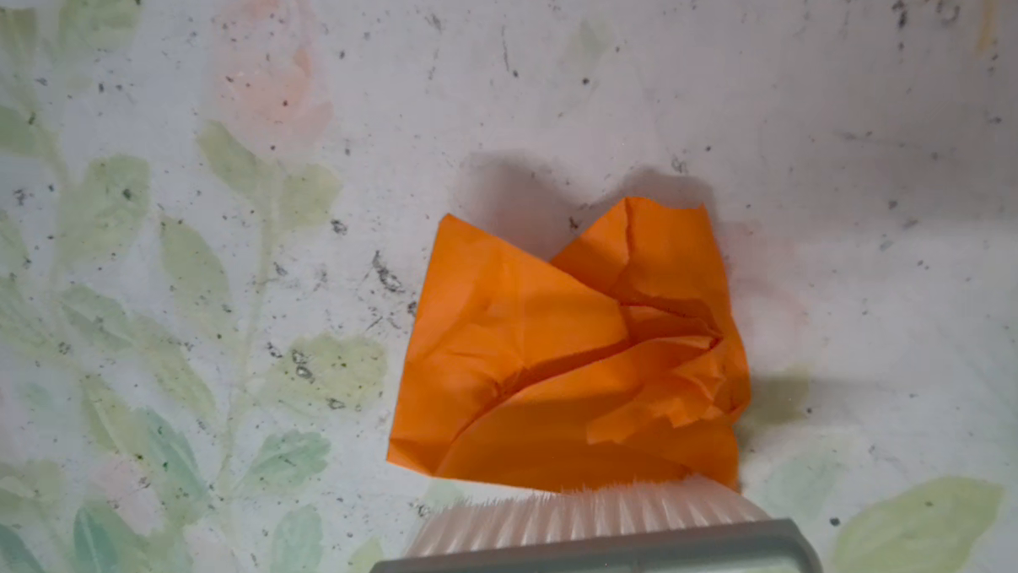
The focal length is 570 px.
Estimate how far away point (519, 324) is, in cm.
15.8
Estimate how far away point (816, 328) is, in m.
0.161
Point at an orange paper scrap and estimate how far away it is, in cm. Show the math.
Location: (574, 365)
Edges: (408, 349), (740, 340)
Size in pixels = √((740 - 408)² + (349 - 340)²) = 332 px
Actual size ≈ 9.6 cm
Depth = focal length × actual size / size in pixels = 570 × 9.6 / 332 = 16.5 cm
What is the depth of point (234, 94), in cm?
18.3
